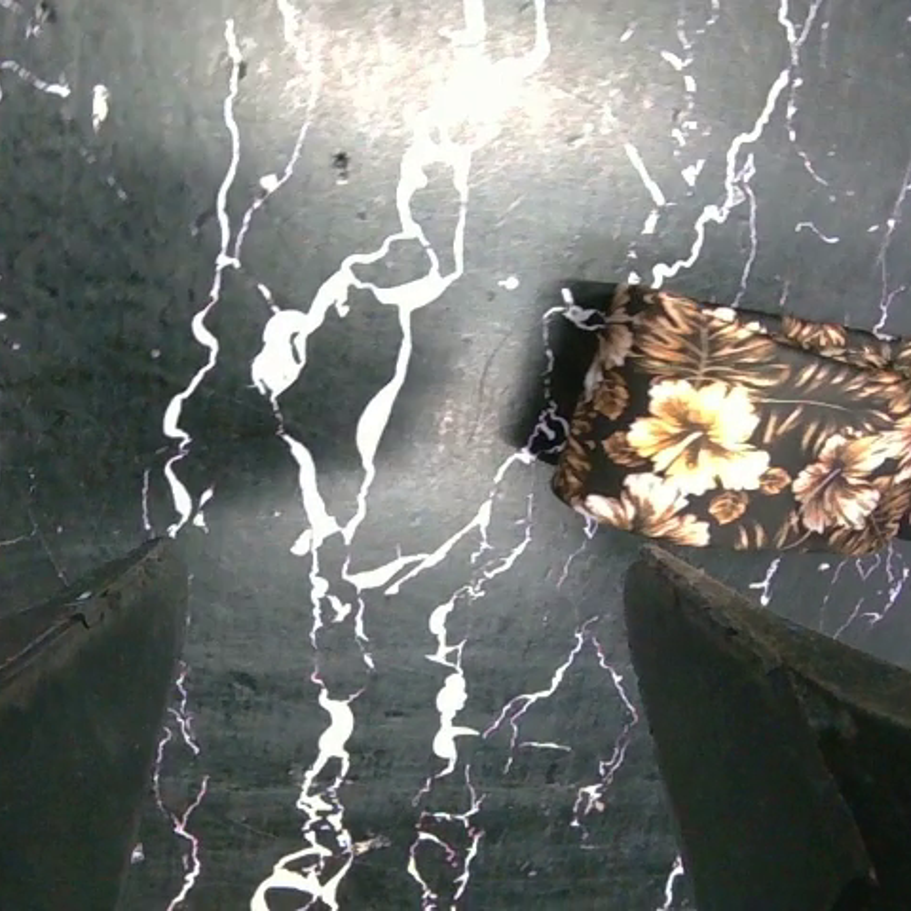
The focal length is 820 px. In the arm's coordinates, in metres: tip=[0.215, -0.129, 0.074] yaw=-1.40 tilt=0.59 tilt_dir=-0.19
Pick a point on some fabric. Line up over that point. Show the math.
Fabric: at (780, 431)
Spot straight below the gripper: (350, 458)
Offset right in the picture ≈ 0.086 m
Offset up in the picture ≈ 0.015 m
Picture right, in the arm's axes = (cos(yaw), sin(yaw)) = (cos(-1.40), sin(-1.40)) = (0.170, -0.985)
Picture up, in the arm's axes = (-sin(yaw), cos(yaw)) = (0.985, 0.170)
Move = offset right × picture right + offset up × picture up = 0.086 × (0.170, -0.985) + 0.015 × (0.985, 0.170) = (0.029, -0.082) m
New position = tip + move = (0.215, -0.129) + (0.029, -0.082) = (0.244, -0.211) m
Length of the move = √(0.029² + (-0.082)²) = 0.087 m
Lined up before the move (within 0.02 m)? 0.087 ≥ 0.02, so no
